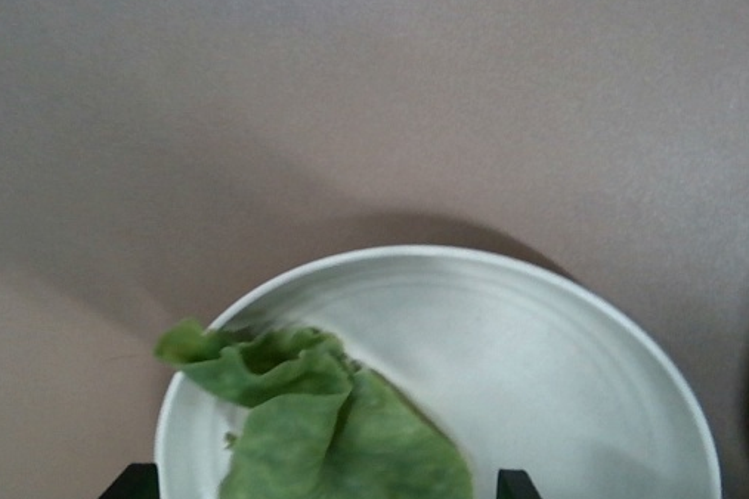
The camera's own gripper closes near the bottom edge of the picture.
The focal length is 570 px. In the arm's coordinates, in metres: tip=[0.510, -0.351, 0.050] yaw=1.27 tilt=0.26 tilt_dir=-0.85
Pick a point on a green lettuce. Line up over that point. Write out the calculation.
Green lettuce: pixel (346, 467)
Going straight down, the gripper lands at: (352, 417)
Offset right in the picture: about -0.003 m
Offset up in the picture: about -0.024 m
Picture right, in the arm's axes = (cos(yaw), sin(yaw)) = (cos(1.27), sin(1.27)) = (0.296, 0.955)
Picture up, in the arm's axes = (-sin(yaw), cos(yaw)) = (-0.955, 0.296)
Move = offset right * picture right + offset up * picture up = -0.003 * (0.296, 0.955) + (-0.024) * (-0.955, 0.296) = (0.022, -0.010) m
Goal = tip + move = (0.510, -0.351) + (0.022, -0.010) = (0.532, -0.361) m
Distance to move = sqrt(0.022^2 + (-0.010)^2) = 0.024 m
Lined up before moving (within 0.02 m)? 0.024 >= 0.02, so no
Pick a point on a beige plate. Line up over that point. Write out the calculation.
Beige plate: pixel (566, 406)
Going straight down, the gripper lands at: (352, 417)
Offset right in the picture: about 0.075 m
Offset up in the picture: about 0.003 m
Picture right, in the arm's axes = (cos(yaw), sin(yaw)) = (cos(1.27), sin(1.27)) = (0.296, 0.955)
Picture up, in the arm's axes = (-sin(yaw), cos(yaw)) = (-0.955, 0.296)
Move = offset right * picture right + offset up * picture up = 0.075 * (0.296, 0.955) + 0.003 * (-0.955, 0.296) = (0.019, 0.073) m
Goal = tip + move = (0.510, -0.351) + (0.019, 0.073) = (0.529, -0.278) m
Distance to move = sqrt(0.019^2 + 0.073^2) = 0.075 m
Lined up before moving (within 0.02 m)? 0.075 >= 0.02, so no
